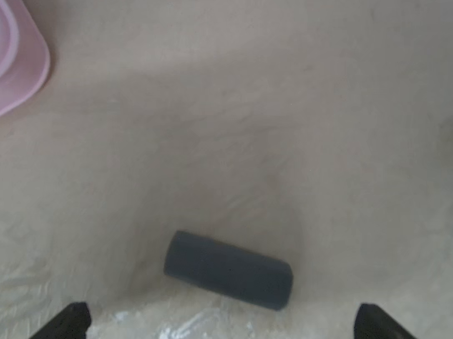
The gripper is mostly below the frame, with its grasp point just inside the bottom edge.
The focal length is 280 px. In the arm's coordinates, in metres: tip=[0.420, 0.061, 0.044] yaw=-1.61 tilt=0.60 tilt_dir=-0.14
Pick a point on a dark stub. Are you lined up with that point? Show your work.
Dark stub: at (227, 276)
Going straight down, the gripper lands at: (219, 299)
Gap right in the picture ≈ 0.003 m
Gap up in the picture ≈ 0.008 m
Picture right, in the arm's axes = (cos(yaw), sin(yaw)) = (cos(-1.61), sin(-1.61)) = (-0.039, -0.999)
Picture up, in the arm's axes = (-sin(yaw), cos(yaw)) = (0.999, -0.039)
Move = gap right * picture right + gap up * picture up = 0.003 * (-0.039, -0.999) + 0.008 * (0.999, -0.039) = (0.008, -0.003) m
New position = tip + move = (0.420, 0.061) + (0.008, -0.003) = (0.428, 0.058) m
Length of the move = sqrt(0.008^2 + (-0.003)^2) = 0.009 m
Lined up (within 0.02 m)? 0.009 < 0.02, so yes
